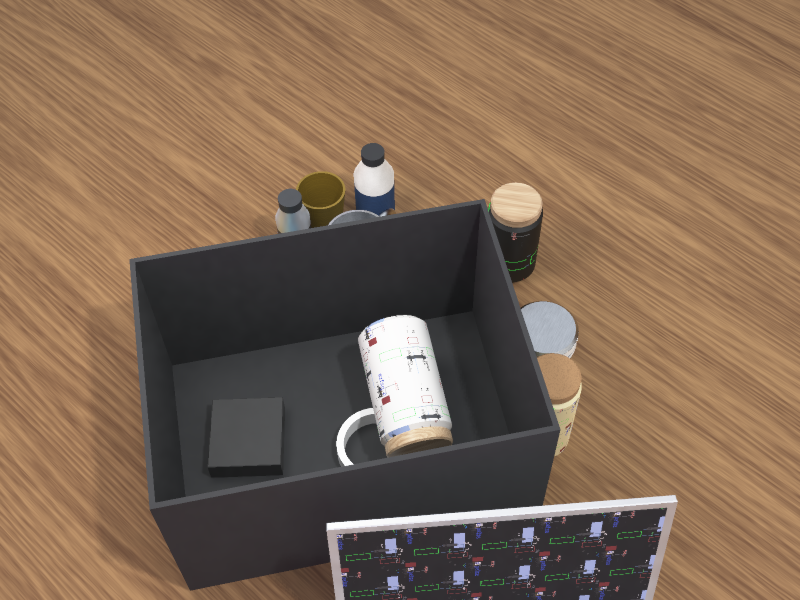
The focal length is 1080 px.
The distance separating the cup @ (322, 195) and the jar @ (405, 385) is roughly 0.4 metres.
By my estimate, point (229, 160) is 1.6 metres from the camera.
The box @ (247, 437) and point (34, 36) sit about 0.8 metres from each other.
Point (614, 577) and point (591, 219) are 0.5 metres apart.
Along the camera's viewing axis, the jar @ (405, 385) is 1.2 metres out.
Looking through the camera, the box @ (247, 437) is about 1.3 metres away.
Along the camera's viewing axis, the cup @ (322, 195) is 1.5 metres out.
